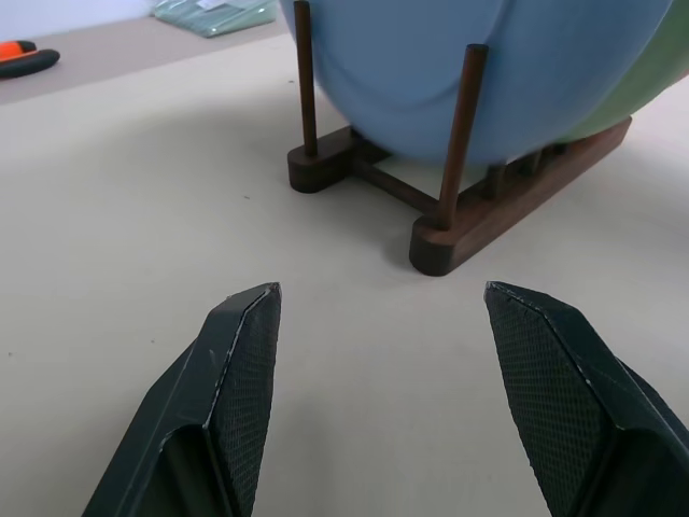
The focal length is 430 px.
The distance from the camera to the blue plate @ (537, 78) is 0.14 meters.
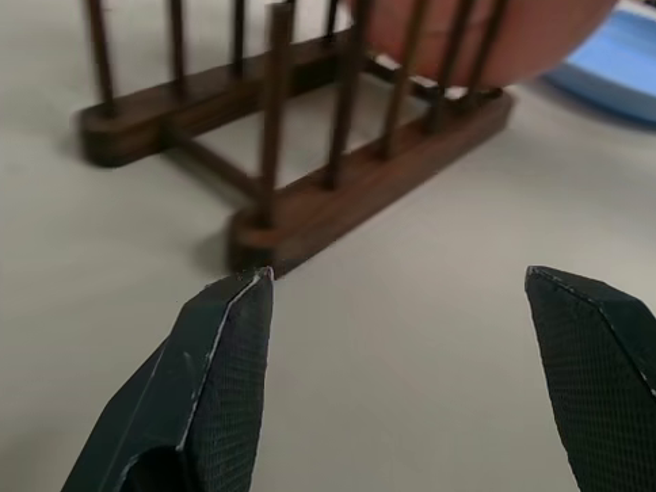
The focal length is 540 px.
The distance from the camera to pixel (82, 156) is 0.25 meters.
